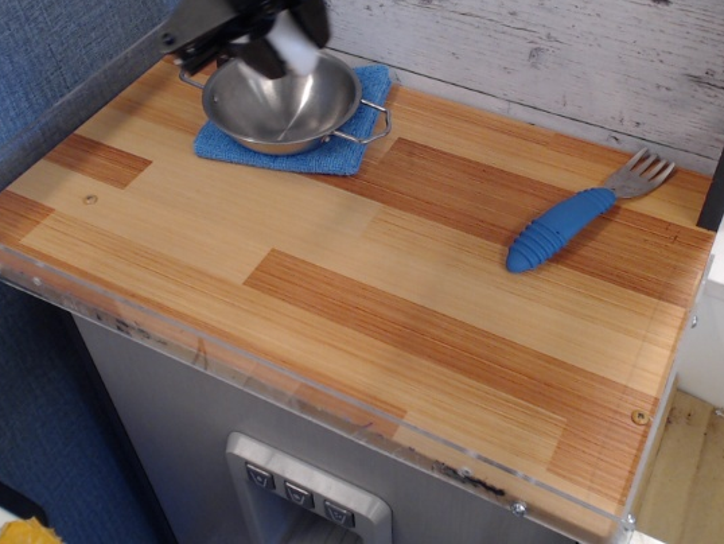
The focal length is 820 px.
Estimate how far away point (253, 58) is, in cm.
40.0
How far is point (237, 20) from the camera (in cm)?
38.3
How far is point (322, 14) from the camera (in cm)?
40.5
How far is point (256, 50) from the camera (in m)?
0.395
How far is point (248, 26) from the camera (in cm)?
38.9
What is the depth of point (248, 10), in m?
0.371
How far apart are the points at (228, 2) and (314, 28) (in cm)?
5.3
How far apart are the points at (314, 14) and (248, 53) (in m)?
0.038
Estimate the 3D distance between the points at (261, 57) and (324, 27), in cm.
3.8
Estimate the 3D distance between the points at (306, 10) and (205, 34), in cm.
5.1
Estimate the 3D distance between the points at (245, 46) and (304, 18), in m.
0.033
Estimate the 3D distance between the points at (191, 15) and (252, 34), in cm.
2.9
